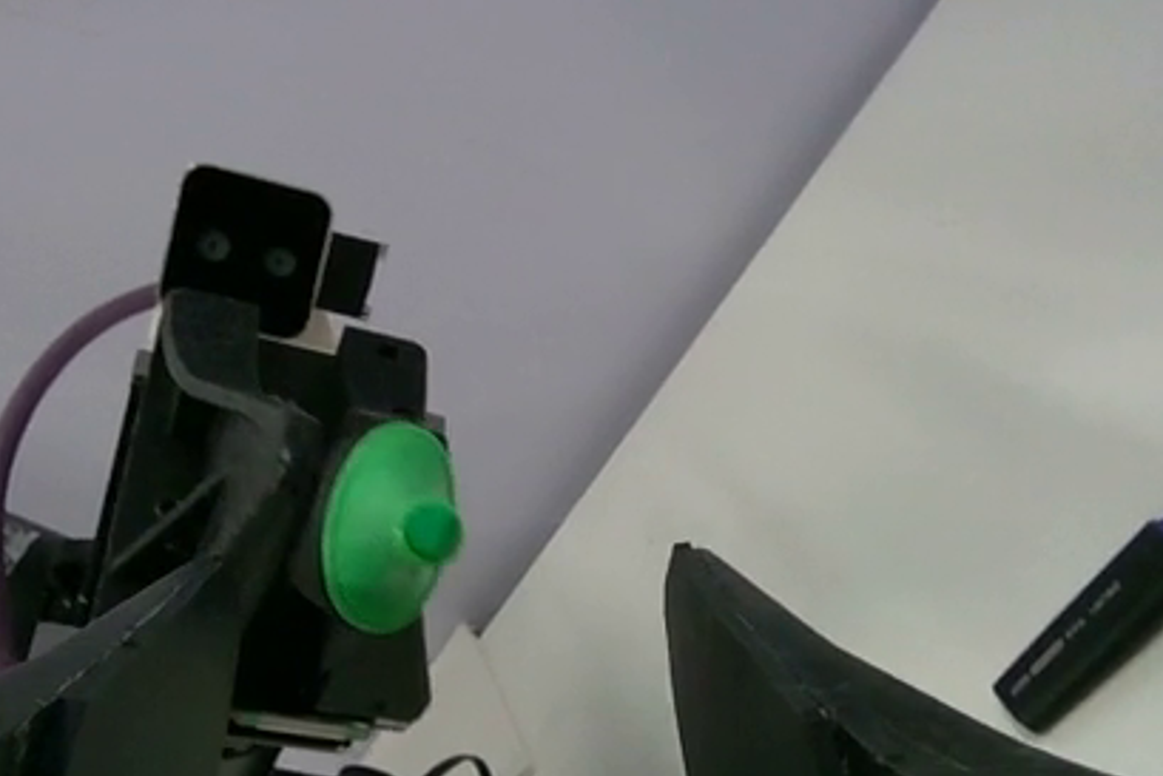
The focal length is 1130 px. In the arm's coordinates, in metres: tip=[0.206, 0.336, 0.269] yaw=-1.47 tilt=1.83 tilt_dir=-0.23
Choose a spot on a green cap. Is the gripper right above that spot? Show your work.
Green cap: pixel (390, 530)
Where the gripper would land: (449, 582)
Offset right in the picture ≈ 0.008 m (as if seen from straight overhead; perspective puts the point's pixel left of the landing spot)
Offset up in the picture ≈ -0.010 m (as if seen from straight overhead; perspective puts the point's pixel above the landing spot)
Picture right, in the arm's axes = (cos(yaw), sin(yaw)) = (cos(-1.47), sin(-1.47)) = (0.101, -0.995)
Picture up, in the arm's axes = (-sin(yaw), cos(yaw)) = (0.995, 0.101)
Move = offset right * picture right + offset up * picture up = 0.008 * (0.101, -0.995) + (-0.010) * (0.995, 0.101) = (-0.009, -0.009) m
Target = tip + move = (0.206, 0.336) + (-0.009, -0.009) = (0.197, 0.327) m
Length of the move = sqrt((-0.009)^2 + (-0.009)^2) = 0.013 m
Lined up (within 0.02 m)? 0.013 < 0.02, so yes
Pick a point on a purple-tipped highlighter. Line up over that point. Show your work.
Purple-tipped highlighter: pixel (1161, 569)
Where the gripper would land: (449, 582)
Offset right in the picture ≈ 0.051 m
Offset up in the picture ≈ 0.156 m
Picture right, in the arm's axes = (cos(yaw), sin(yaw)) = (cos(-1.47), sin(-1.47)) = (0.101, -0.995)
Picture up, in the arm's axes = (-sin(yaw), cos(yaw)) = (0.995, 0.101)
Move = offset right * picture right + offset up * picture up = 0.051 * (0.101, -0.995) + 0.156 * (0.995, 0.101) = (0.160, -0.035) m
Target = tip + move = (0.206, 0.336) + (0.160, -0.035) = (0.366, 0.301) m
Length of the move = sqrt(0.160^2 + (-0.035)^2) = 0.164 m
Lined up before moving (within 0.02 m)? 0.164 >= 0.02, so no
